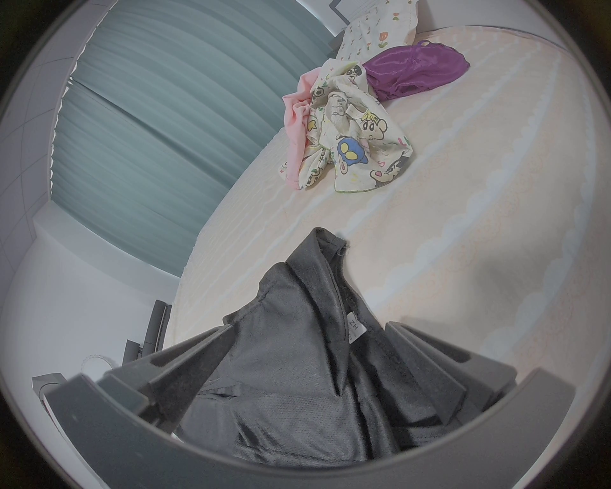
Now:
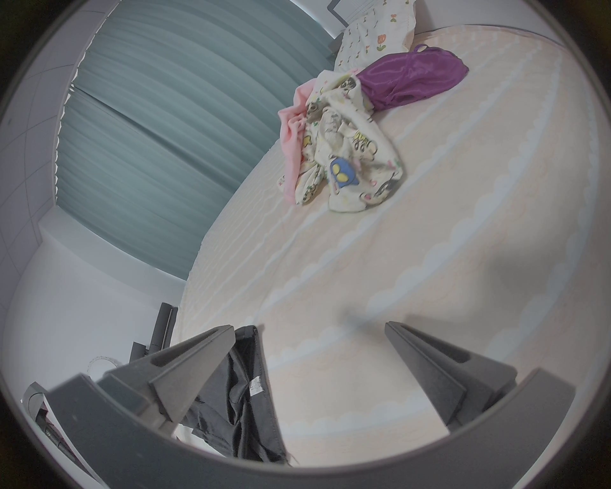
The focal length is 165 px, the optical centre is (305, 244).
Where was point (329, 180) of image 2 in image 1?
[336, 162]
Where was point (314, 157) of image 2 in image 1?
[319, 140]
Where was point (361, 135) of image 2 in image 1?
[370, 115]
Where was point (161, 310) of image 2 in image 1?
[155, 308]
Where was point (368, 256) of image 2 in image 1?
[381, 232]
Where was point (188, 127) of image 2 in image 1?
[187, 121]
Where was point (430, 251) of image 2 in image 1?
[447, 223]
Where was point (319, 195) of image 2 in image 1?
[323, 179]
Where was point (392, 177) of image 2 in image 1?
[402, 155]
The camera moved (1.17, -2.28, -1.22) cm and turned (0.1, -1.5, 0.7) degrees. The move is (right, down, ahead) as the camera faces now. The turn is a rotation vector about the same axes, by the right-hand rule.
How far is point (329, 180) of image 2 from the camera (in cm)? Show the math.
Same point in image 1: (336, 162)
Lens distortion: too large to triangulate
Estimated depth ≈ 21.1 cm
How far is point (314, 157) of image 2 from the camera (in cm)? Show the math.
Same point in image 1: (319, 140)
Lens distortion: too large to triangulate
Estimated depth ≈ 24.2 cm
